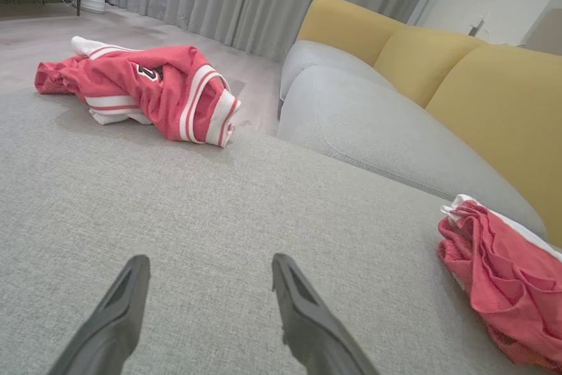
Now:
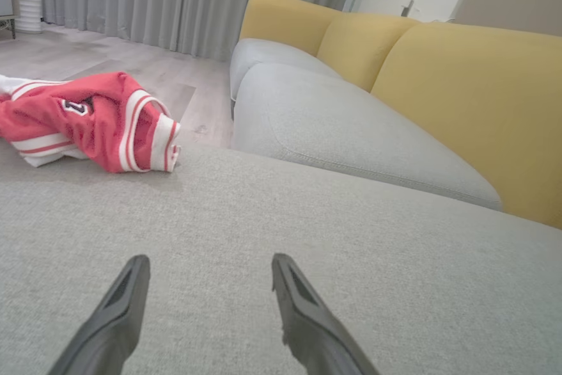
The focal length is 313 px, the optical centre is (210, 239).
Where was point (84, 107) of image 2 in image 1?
[155, 74]
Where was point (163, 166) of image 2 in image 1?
[217, 140]
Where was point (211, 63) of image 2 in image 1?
[264, 61]
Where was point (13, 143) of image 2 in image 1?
[87, 99]
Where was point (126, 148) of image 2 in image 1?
[187, 118]
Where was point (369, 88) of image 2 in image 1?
[424, 104]
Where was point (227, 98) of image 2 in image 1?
[275, 97]
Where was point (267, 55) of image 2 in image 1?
[323, 59]
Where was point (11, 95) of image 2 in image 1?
[88, 55]
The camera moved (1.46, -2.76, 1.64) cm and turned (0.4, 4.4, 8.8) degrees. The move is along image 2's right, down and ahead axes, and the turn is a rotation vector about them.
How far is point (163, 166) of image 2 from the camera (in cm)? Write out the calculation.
Same point in image 1: (217, 140)
Lens distortion: small
With the camera's turn undone = (217, 140) rotated by (-0.4, -4.4, -8.8) degrees = (178, 144)
Parallax in y = 144 − 166 = -22 px
Pixels from centre = 144 − 239 = -95 px
Depth = (focal length × move down − pixels from centre × move ahead) / parallax = (313 × (-2.76) − (-95) × 1.64) / (-22) = (-863.88 − (-155.8)) / (-22) = -708.08 / (-22) = 32.2 cm
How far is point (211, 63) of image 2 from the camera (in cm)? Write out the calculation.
Same point in image 1: (264, 61)
Lens distortion: small
With the camera's turn undone = (264, 61) rotated by (-0.4, -4.4, -8.8) degrees = (212, 61)
Parallax in y = 61 − 63 = -2 px, too small to triangulate
Estimated depth ≈ 312.3 cm
